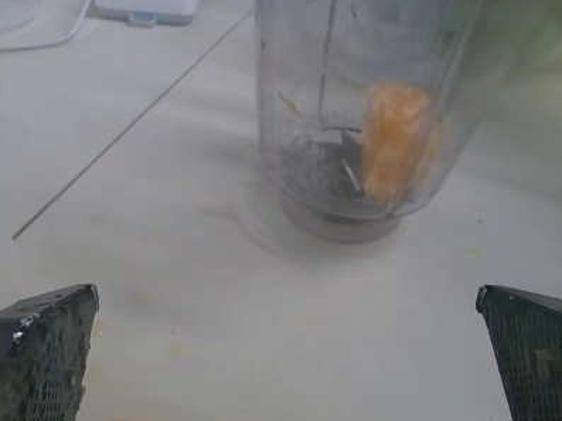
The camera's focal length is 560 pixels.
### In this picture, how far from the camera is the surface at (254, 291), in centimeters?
The surface at (254, 291) sits about 27.0 cm away.

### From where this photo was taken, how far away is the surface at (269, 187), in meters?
I'd estimate 0.337 m.

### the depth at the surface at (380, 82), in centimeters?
Approximately 23.6 cm.

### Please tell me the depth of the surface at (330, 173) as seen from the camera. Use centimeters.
About 27.2 cm from the camera.

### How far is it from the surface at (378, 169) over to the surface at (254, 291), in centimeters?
That's roughly 8.2 cm.

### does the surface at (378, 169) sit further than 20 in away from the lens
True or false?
False

